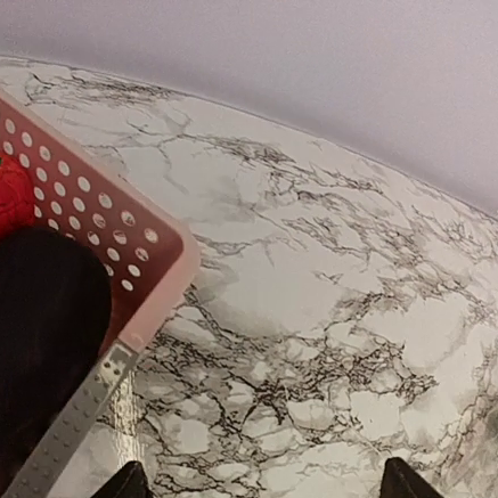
To come at the dark eggplant from its side facing the gripper, should you approach it from its right or left, in the camera's view?
Right.

If this photo were rotated 360 degrees, which side would the pink basket at (148,253) be on, right or left?
Left.

